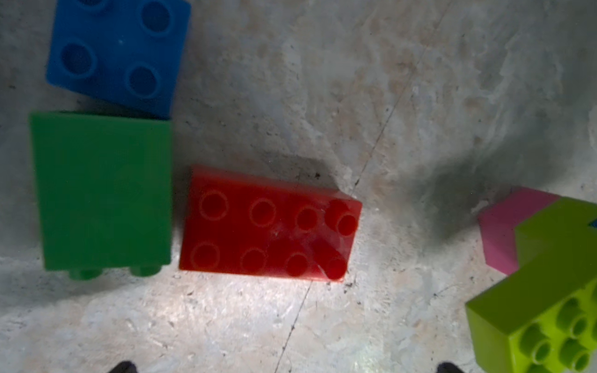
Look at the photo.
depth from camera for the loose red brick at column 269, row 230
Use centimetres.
Close to 10.8 centimetres.
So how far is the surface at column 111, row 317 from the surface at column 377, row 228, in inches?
Best guess: 4.6 inches.
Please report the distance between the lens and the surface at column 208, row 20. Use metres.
About 0.106 metres.
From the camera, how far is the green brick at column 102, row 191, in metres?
Depth: 0.079 metres.
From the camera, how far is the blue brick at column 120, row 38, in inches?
I'd estimate 3.3 inches.
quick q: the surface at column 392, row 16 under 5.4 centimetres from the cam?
no
